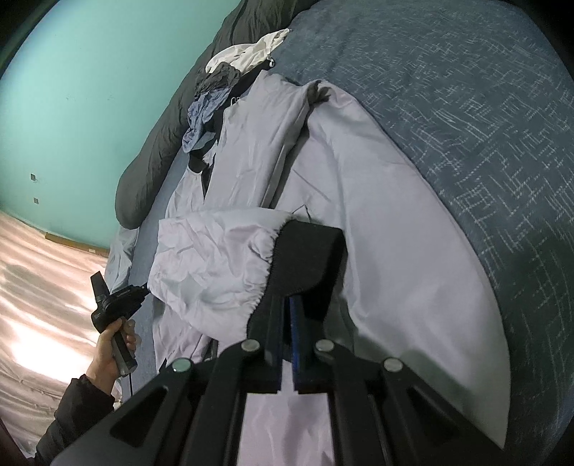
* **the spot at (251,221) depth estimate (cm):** 16.9
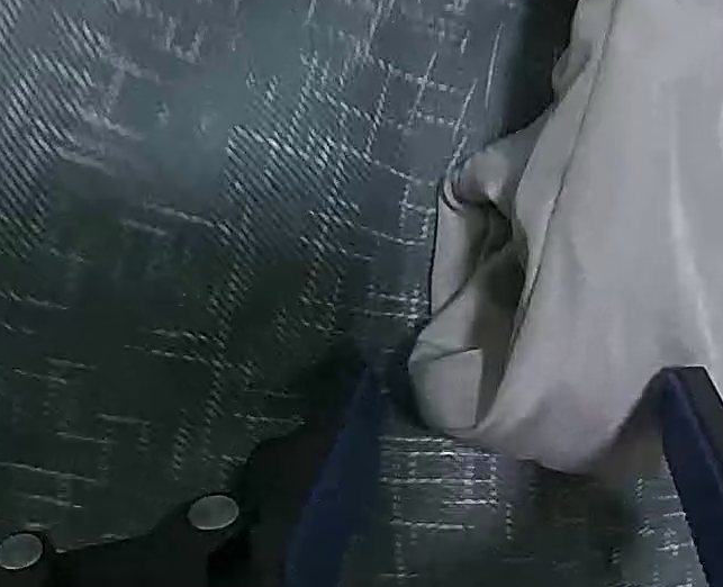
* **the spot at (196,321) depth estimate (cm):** 11.0
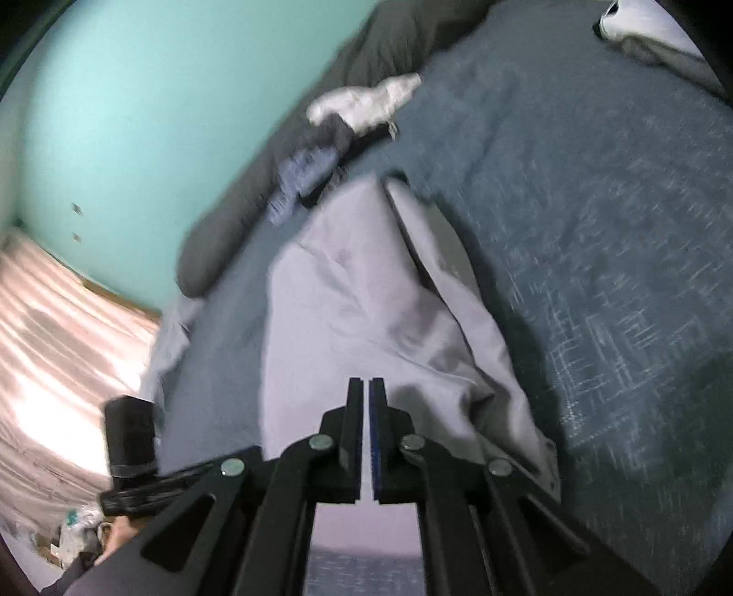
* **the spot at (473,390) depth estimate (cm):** 12.2
